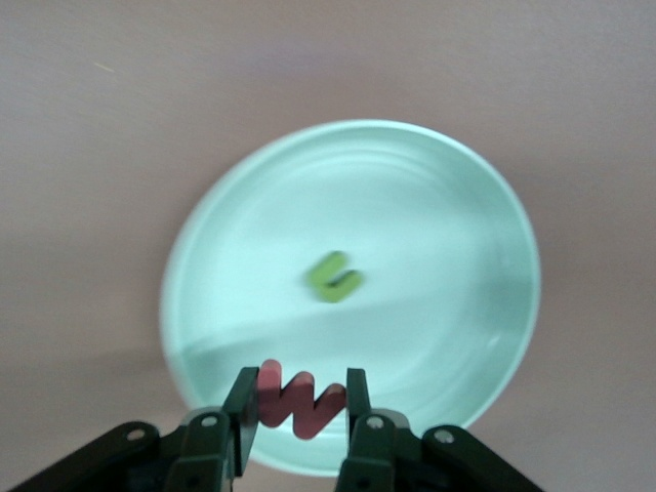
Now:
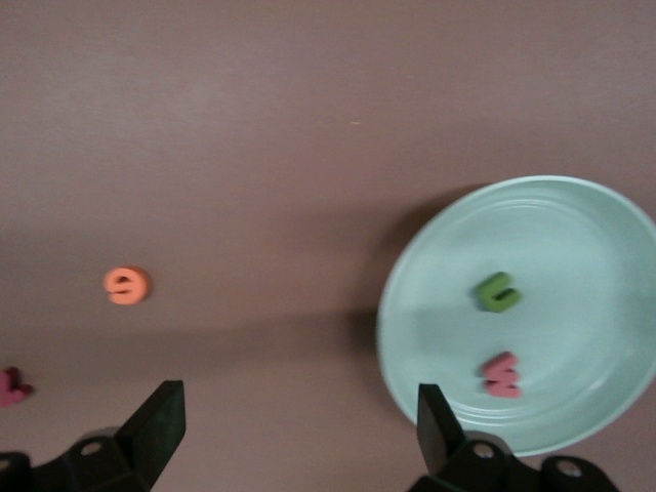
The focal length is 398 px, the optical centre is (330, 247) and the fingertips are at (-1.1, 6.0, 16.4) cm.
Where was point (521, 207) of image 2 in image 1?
[353, 167]
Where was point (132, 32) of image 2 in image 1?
out of view
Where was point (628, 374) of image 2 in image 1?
[495, 361]
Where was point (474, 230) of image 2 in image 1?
[292, 199]
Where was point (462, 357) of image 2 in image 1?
[300, 362]
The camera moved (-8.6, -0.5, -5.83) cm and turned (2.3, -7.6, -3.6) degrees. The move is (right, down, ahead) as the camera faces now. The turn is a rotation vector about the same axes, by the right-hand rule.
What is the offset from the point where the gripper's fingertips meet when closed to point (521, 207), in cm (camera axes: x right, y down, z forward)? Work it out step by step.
In image 1: (353, 167)
Lens distortion: small
Corrected for the turn = (353, 167) rotated by (-2.3, 7.6, 3.6) degrees = (411, 186)
Shift in x = 411 - 521 = -110 px
Pixels from centre = 411 - 330 = 81 px
Depth = (focal length * move right - pixels from centre * move ahead) / shift = (398 * (-8.6) - 81 * (-5.83)) / (-110) = (-3422.8 - (-472.23)) / (-110) = -2950.57 / (-110) = 26.8 cm
Right of the camera = (x - centre x) * depth / focal length = (521 - 330) * 26.8 / 398 = 12.9 cm
Down from the camera = (y - centre y) * depth / focal length = (207 - 247) * 26.8 / 398 = -2.7 cm
Offset = (right, down, depth) - fingertips = (12.9, -2.7, 26.8) - (-1.1, 6.0, 16.4) = (14.0, -8.7, 10.4) cm
If I closed now, would that point be between the fingertips? no
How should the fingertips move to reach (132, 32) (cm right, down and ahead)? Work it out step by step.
In image 1: out of view, so can't triangulate
Depth: about 23.7 cm
Right of the camera: about -11.9 cm
Down from the camera: about -13.0 cm
Offset = (right, down, depth) - fingertips = (-11.9, -13.0, 23.7) - (-1.1, 6.0, 16.4) = (-10.8, -19.0, 7.3) cm
If I closed now, would that point be between the fingertips? no
